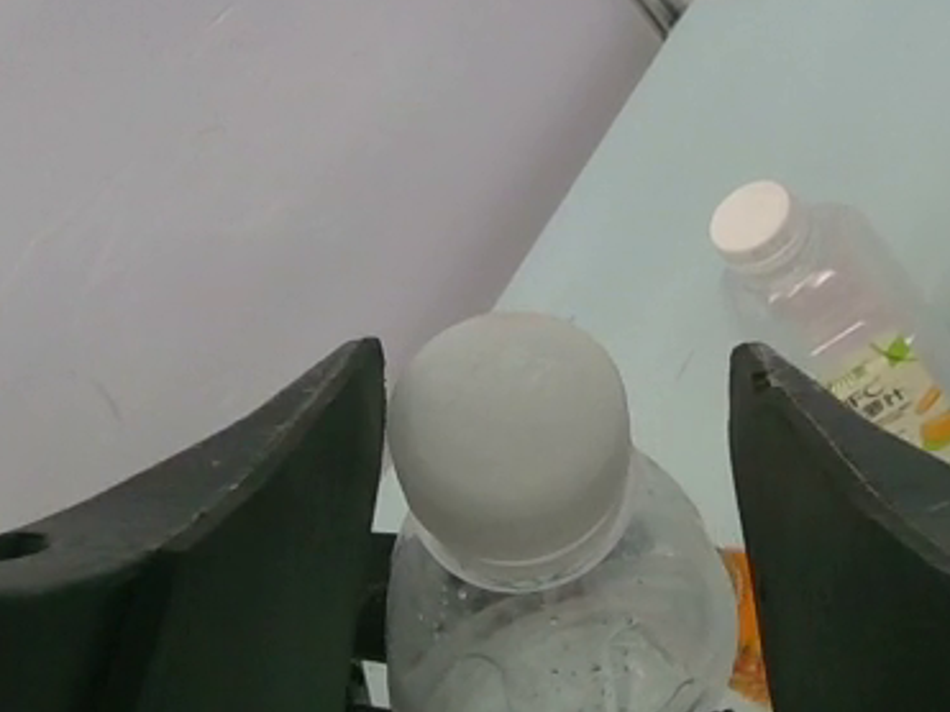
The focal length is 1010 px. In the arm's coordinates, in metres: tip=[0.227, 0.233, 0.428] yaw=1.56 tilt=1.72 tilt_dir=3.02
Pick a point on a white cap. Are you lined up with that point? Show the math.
White cap: pixel (508, 423)
Where the gripper would land, going straight down: (553, 365)
Error right in the image ≈ -0.003 m
Error up in the image ≈ -0.015 m
Image right, in the arm's axes = (cos(yaw), sin(yaw)) = (cos(1.56), sin(1.56)) = (0.011, 1.000)
Image up, in the arm's axes = (-sin(yaw), cos(yaw)) = (-1.000, 0.011)
Move = error right × image right + error up × image up = -0.003 × (0.011, 1.000) + (-0.015) × (-1.000, 0.011) = (0.015, -0.003) m
Target = tip + move = (0.227, 0.233) + (0.015, -0.003) = (0.242, 0.230) m
Length of the move = √(0.015² + (-0.003)²) = 0.015 m
Lined up (within 0.02 m)? 0.015 < 0.02, so yes
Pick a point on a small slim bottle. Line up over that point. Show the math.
Small slim bottle: pixel (820, 290)
Where the gripper would land, going straight down: (553, 365)
Error right in the image ≈ -0.020 m (measured in the arm's xy plane; from this camera angle, the point appears right of the landing spot)
Error up in the image ≈ 0.215 m
Image right, in the arm's axes = (cos(yaw), sin(yaw)) = (cos(1.56), sin(1.56)) = (0.011, 1.000)
Image up, in the arm's axes = (-sin(yaw), cos(yaw)) = (-1.000, 0.011)
Move = error right × image right + error up × image up = -0.020 × (0.011, 1.000) + 0.215 × (-1.000, 0.011) = (-0.215, -0.018) m
Target = tip + move = (0.227, 0.233) + (-0.215, -0.018) = (0.012, 0.215) m
Length of the move = √((-0.215)² + (-0.018)²) = 0.216 m
Lined up already (within 0.02 m)? 0.216 ≥ 0.02, so no
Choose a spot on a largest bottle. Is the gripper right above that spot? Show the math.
Largest bottle: pixel (564, 623)
Where the gripper would land, going straight down: (553, 365)
Error right in the image ≈ -0.044 m
Error up in the image ≈ 0.001 m
Image right, in the arm's axes = (cos(yaw), sin(yaw)) = (cos(1.56), sin(1.56)) = (0.011, 1.000)
Image up, in the arm's axes = (-sin(yaw), cos(yaw)) = (-1.000, 0.011)
Move = error right × image right + error up × image up = -0.044 × (0.011, 1.000) + 0.001 × (-1.000, 0.011) = (-0.001, -0.044) m
Target = tip + move = (0.227, 0.233) + (-0.001, -0.044) = (0.226, 0.189) m
Length of the move = √((-0.001)² + (-0.044)²) = 0.044 m
Lined up (within 0.02 m)? 0.044 ≥ 0.02, so no
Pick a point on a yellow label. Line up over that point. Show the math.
Yellow label: pixel (889, 388)
Where the gripper would land, going straight down: (553, 365)
Error right in the image ≈ -0.019 m (measured in the arm's xy plane; from this camera angle, the point appears right of the landing spot)
Error up in the image ≈ 0.200 m (measured in the arm's xy plane; from this camera angle, the point appears below the landing spot)
Image right, in the arm's axes = (cos(yaw), sin(yaw)) = (cos(1.56), sin(1.56)) = (0.011, 1.000)
Image up, in the arm's axes = (-sin(yaw), cos(yaw)) = (-1.000, 0.011)
Move = error right × image right + error up × image up = -0.019 × (0.011, 1.000) + 0.200 × (-1.000, 0.011) = (-0.200, -0.017) m
Target = tip + move = (0.227, 0.233) + (-0.200, -0.017) = (0.027, 0.216) m
Length of the move = √((-0.200)² + (-0.017)²) = 0.201 m
Lined up already (within 0.02 m)? 0.201 ≥ 0.02, so no
